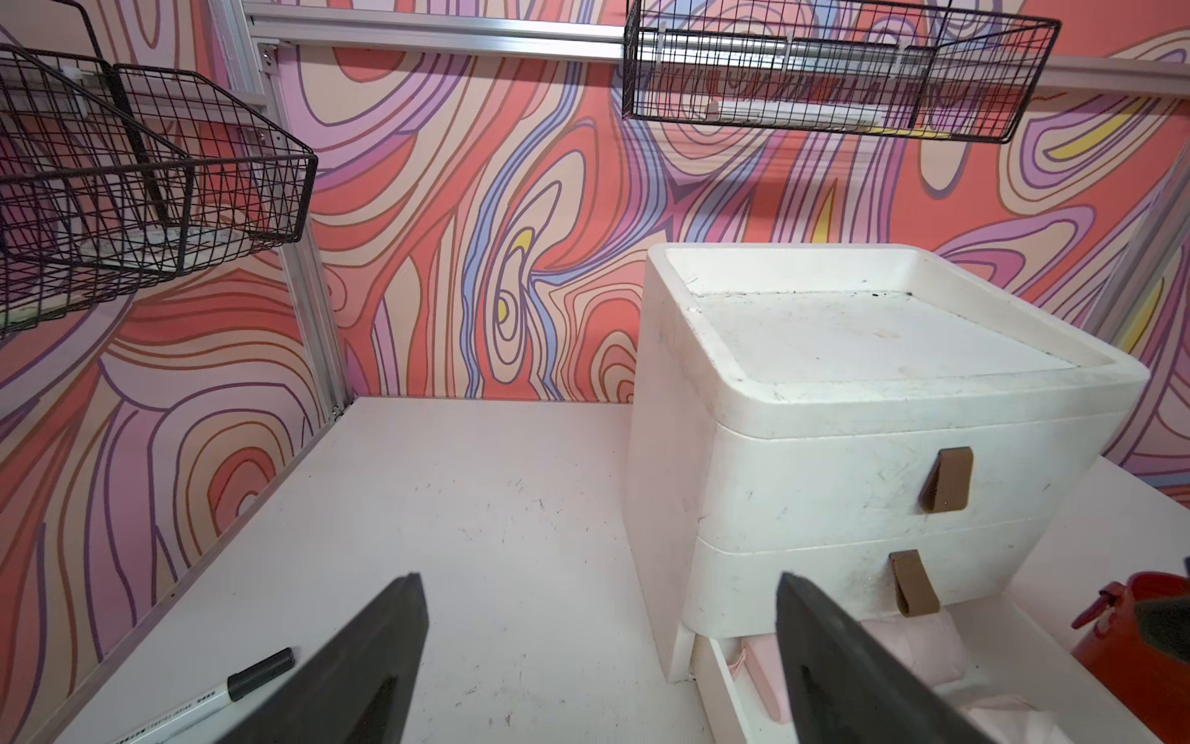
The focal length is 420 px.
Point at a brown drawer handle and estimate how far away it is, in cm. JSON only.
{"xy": [948, 484], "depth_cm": 22.8}
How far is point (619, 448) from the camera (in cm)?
57.0
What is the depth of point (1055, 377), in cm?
22.4
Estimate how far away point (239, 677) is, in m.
0.30
